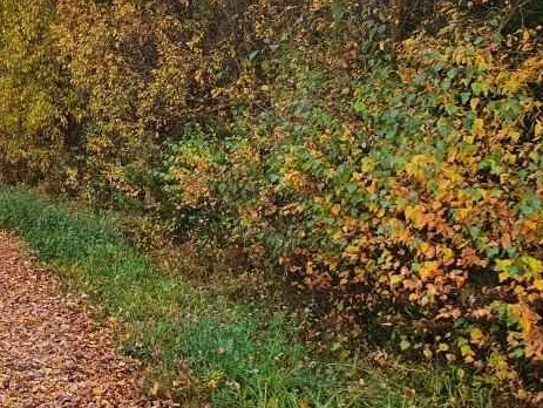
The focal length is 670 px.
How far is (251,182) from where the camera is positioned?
23.6ft

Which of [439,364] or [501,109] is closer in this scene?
[501,109]

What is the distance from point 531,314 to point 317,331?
232 cm

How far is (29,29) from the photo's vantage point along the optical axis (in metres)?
13.6

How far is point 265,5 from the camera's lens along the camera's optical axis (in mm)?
9238

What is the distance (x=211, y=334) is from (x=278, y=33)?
4.47 m

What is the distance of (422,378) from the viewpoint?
5340mm

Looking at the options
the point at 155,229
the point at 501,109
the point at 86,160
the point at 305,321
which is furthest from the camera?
the point at 86,160

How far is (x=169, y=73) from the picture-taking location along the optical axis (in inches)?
387

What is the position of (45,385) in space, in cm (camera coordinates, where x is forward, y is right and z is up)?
(541, -187, -150)

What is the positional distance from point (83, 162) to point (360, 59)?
330 inches

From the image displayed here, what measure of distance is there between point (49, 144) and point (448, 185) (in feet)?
39.2

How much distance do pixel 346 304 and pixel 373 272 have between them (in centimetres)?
106

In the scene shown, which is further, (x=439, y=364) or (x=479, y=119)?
(x=439, y=364)

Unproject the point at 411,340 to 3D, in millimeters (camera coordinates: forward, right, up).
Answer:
(5940, 1115, -1117)

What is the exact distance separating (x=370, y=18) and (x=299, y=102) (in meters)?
1.60

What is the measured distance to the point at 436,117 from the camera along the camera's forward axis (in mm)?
5142

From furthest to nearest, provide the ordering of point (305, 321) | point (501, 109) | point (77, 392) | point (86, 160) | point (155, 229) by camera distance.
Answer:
1. point (86, 160)
2. point (155, 229)
3. point (305, 321)
4. point (77, 392)
5. point (501, 109)

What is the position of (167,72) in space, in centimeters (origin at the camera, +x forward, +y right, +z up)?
(980, -156, 198)

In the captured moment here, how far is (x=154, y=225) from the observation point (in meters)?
9.63

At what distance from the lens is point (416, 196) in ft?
15.7

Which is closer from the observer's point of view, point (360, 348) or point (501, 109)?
point (501, 109)

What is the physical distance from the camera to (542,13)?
21.8 feet
